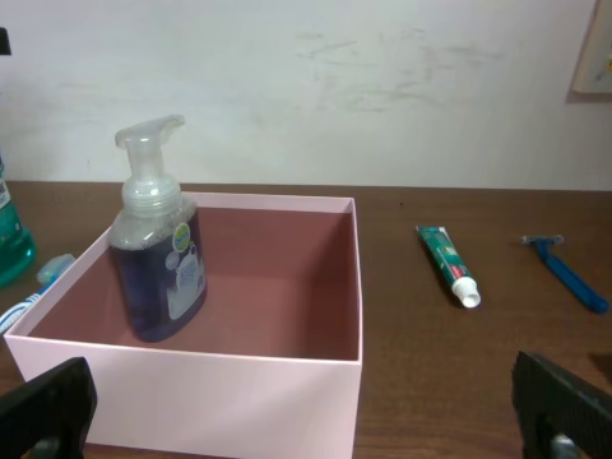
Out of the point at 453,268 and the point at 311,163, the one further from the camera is the point at 311,163.
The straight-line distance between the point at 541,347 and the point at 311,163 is 38.3 centimetres.
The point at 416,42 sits 52.9 centimetres from the camera.
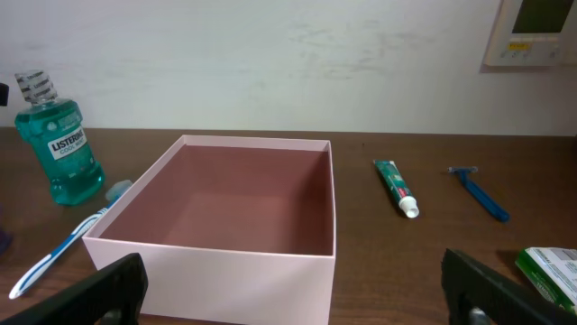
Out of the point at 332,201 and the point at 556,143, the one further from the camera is the point at 556,143.
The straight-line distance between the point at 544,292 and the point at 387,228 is 15.3 centimetres.
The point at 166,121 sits 64.0 centimetres from the camera.
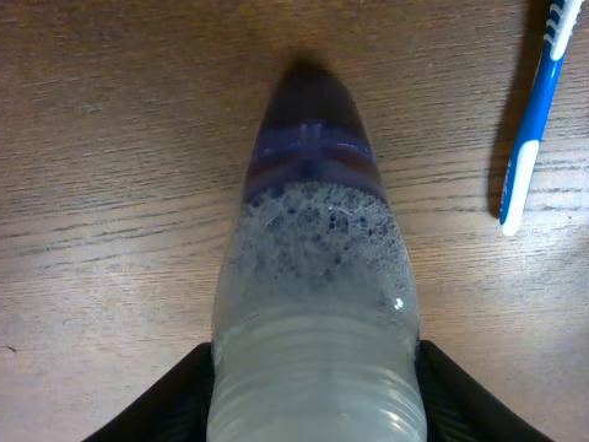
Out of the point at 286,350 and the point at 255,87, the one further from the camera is the point at 255,87.
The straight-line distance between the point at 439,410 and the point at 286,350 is 3.0 centimetres.
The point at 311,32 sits 14.8 centimetres from the camera.
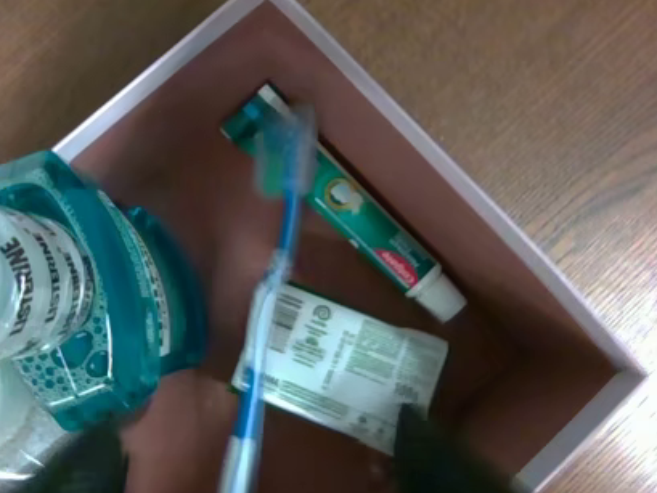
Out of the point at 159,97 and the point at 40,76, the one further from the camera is the point at 40,76.
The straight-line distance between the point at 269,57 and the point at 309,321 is 12.0 centimetres.
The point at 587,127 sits 29.0 centimetres from the camera.
